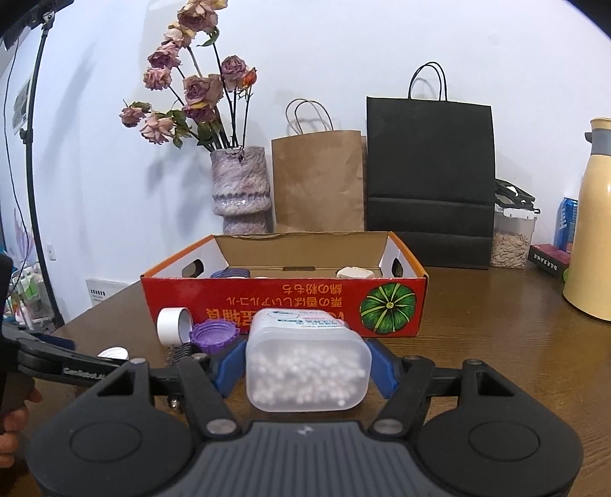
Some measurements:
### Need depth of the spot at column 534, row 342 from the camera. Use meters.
0.247 meters

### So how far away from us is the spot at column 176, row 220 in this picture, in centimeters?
77.5 centimeters

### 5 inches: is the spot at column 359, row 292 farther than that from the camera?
yes

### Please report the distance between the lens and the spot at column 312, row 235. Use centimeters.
49.2 centimeters

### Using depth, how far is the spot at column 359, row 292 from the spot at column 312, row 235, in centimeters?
23.5 centimeters

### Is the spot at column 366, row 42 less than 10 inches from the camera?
no

